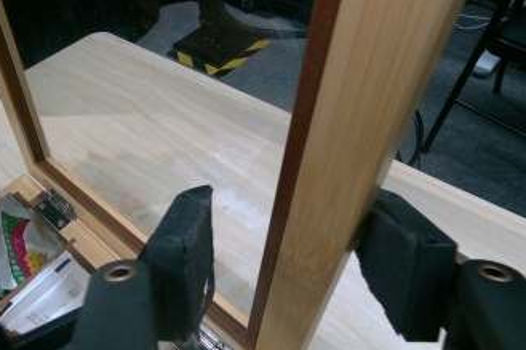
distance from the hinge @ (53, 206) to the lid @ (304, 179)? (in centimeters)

21.1 cm

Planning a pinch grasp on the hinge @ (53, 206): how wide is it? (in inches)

0.7 in

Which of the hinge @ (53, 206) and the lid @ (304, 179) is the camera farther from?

the hinge

